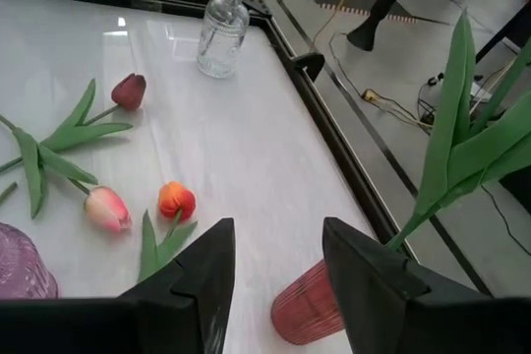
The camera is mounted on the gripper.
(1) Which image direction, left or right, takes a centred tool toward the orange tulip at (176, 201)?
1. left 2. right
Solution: 1
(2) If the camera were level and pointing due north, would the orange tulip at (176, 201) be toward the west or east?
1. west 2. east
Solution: 1
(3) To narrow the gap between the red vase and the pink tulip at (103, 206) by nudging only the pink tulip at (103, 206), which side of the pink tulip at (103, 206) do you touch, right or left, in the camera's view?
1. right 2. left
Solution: 2
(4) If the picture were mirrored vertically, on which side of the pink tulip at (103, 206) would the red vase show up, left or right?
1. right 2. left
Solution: 1
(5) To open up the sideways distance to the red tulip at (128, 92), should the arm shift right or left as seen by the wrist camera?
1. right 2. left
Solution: 1
